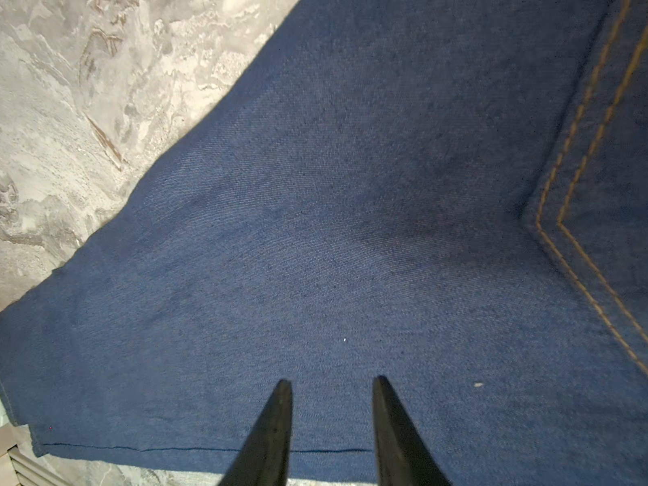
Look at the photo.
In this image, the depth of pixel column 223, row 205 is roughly 0.180 metres.
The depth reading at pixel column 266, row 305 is 0.178 metres.
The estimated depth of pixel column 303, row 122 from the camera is 0.146 metres.
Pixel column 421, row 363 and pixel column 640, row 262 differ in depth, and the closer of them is pixel column 640, row 262.
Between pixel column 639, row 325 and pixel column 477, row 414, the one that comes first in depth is pixel column 639, row 325.
